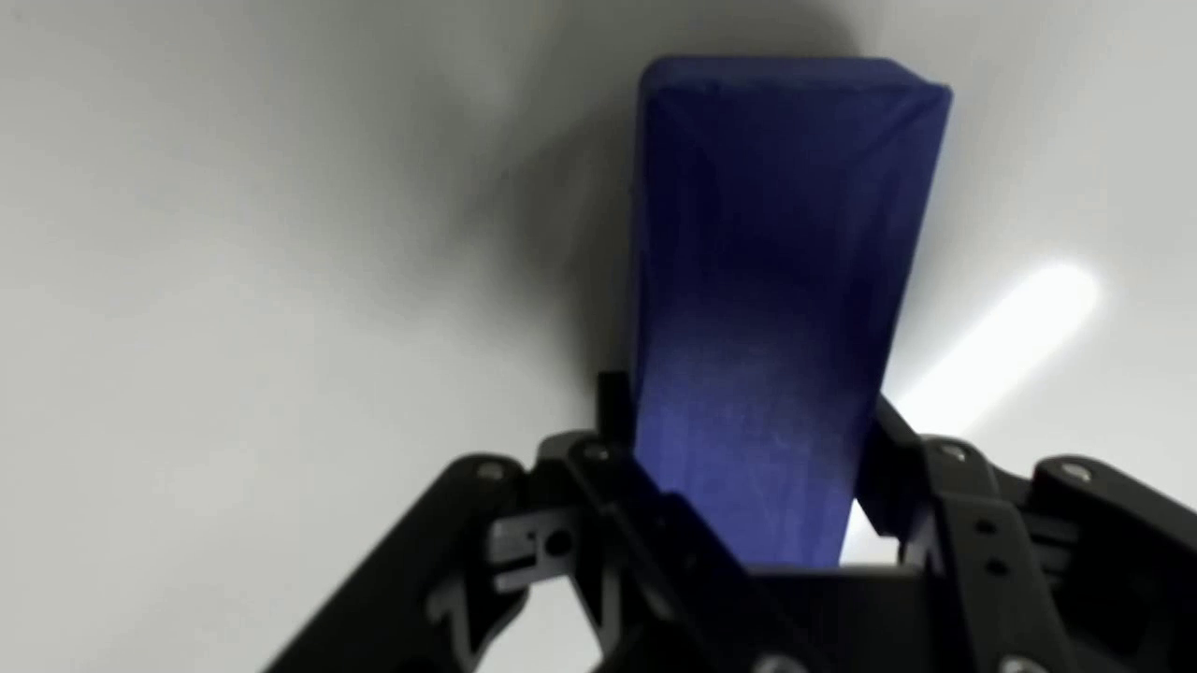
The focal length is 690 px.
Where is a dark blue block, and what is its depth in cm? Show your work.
Location: (785, 280)
Edge pixels: (639, 306), (897, 315)
Apparent size = sqrt((897 - 639)^2 + (315 - 306)^2) = 258 px
Real size ≈ 5.0 cm
Depth = focal length * real size / apparent size = 690 * 5.0 / 258 = 13.4 cm
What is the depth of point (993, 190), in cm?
15.8
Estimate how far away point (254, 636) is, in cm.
21.8
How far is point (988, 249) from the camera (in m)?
0.164
